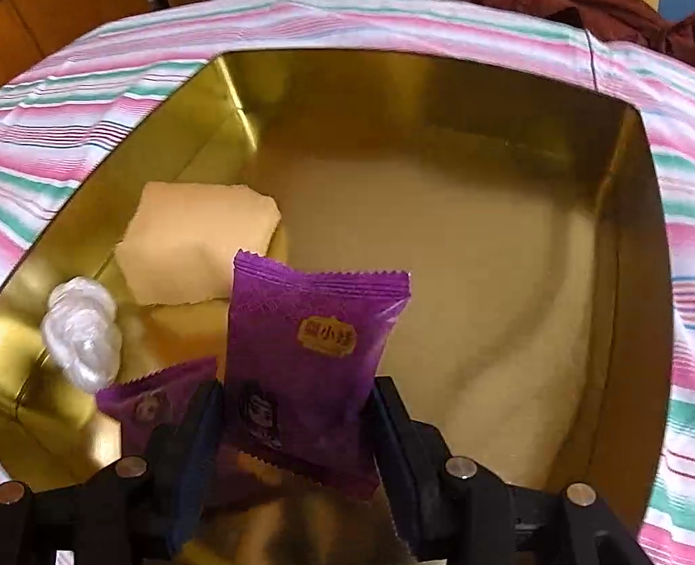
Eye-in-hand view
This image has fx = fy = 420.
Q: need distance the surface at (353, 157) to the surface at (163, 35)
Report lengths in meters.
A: 0.372 meters.
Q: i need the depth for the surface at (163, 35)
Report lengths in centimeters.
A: 42.0 centimeters.
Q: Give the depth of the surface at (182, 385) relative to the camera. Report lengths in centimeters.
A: 14.1 centimeters.
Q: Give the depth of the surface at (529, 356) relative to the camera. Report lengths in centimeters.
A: 16.9 centimeters.
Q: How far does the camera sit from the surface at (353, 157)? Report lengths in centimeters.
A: 24.5 centimeters.
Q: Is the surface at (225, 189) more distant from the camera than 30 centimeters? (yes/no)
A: No.
